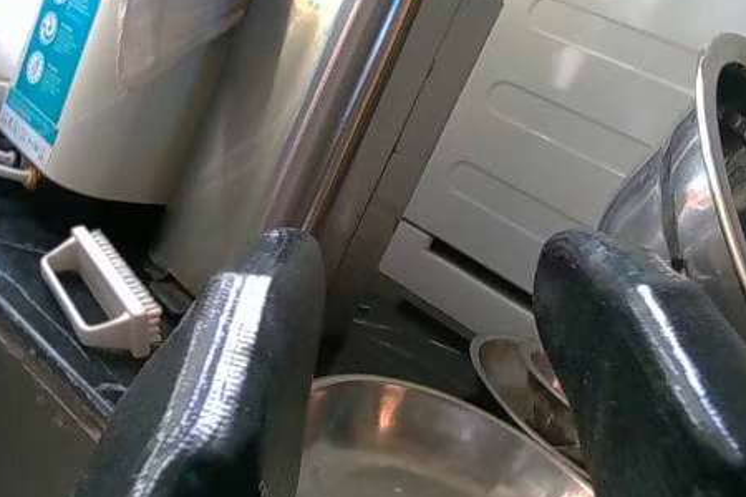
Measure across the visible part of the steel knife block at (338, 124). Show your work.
Physical size: about 12.5 cm
Endpoints: (221, 75), (426, 162)
Apparent size = sqrt((426 - 221)^2 + (162 - 75)^2) = 223 px
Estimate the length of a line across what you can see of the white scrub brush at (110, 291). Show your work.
Physical size: about 3.8 cm
Endpoints: (70, 323), (134, 273)
Apparent size = sqrt((134 - 70)^2 + (323 - 273)^2) = 81 px
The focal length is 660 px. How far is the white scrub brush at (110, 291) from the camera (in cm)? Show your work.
Distance from the camera = focal length * physical size / apparent size = 660 * 3.8 / 81 = 31.0 cm
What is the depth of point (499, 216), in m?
0.595
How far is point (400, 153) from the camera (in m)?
0.366
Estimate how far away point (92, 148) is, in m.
0.363
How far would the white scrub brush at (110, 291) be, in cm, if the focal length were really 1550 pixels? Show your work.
Distance from the camera = focal length * physical size / apparent size = 1550 * 3.8 / 81 = 72.7 cm
